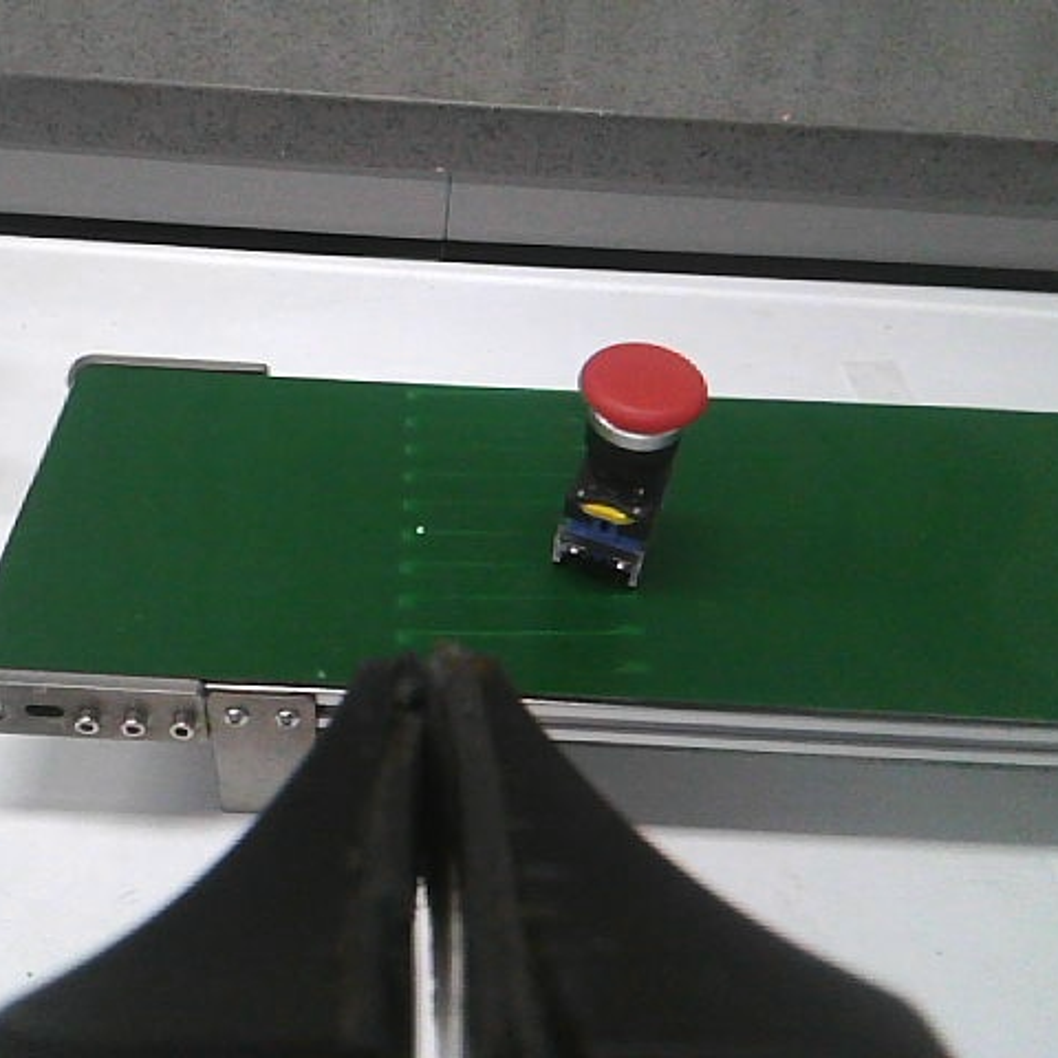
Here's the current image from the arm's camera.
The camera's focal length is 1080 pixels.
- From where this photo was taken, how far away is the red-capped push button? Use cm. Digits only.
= 32.4
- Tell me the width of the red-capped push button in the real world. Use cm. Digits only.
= 3.8
